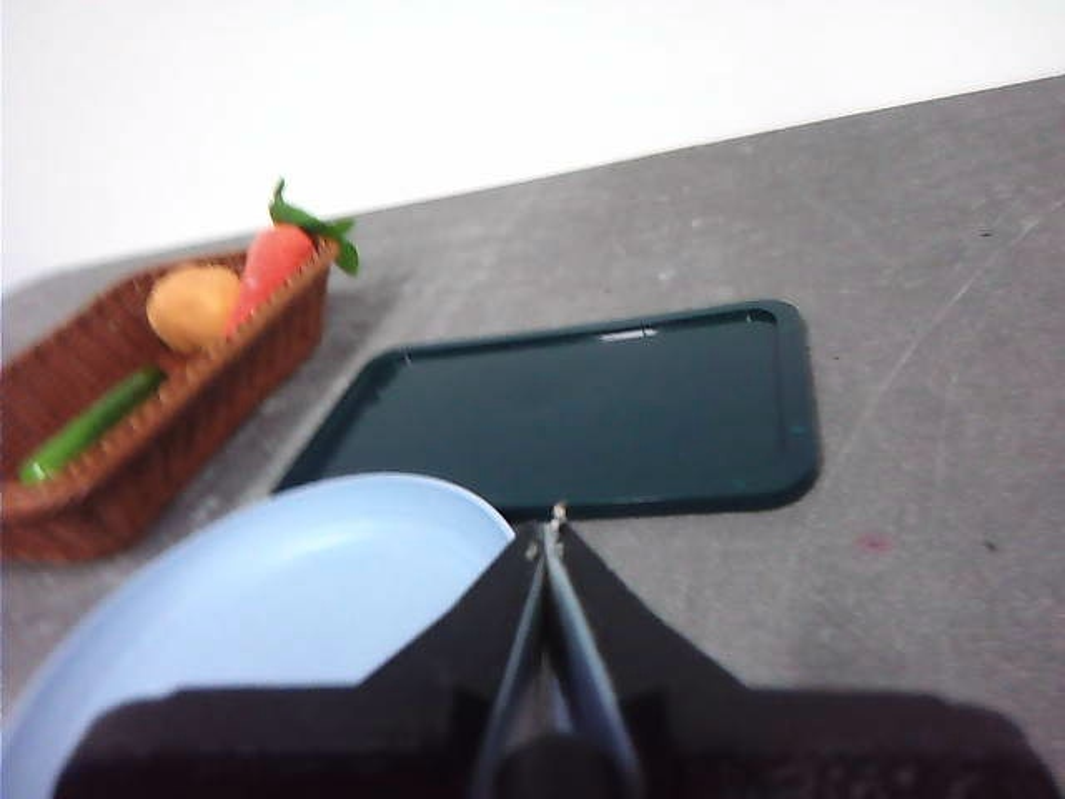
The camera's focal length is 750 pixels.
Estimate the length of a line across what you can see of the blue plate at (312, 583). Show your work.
Real span: about 18.9 cm
Edge pixels: (21, 699), (501, 519)
Span in the image = sqrt((501 - 21)^2 + (699 - 519)^2) = 513 px
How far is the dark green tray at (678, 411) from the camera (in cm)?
38.4
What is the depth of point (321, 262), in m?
0.515
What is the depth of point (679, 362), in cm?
40.3
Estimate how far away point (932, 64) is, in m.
0.638
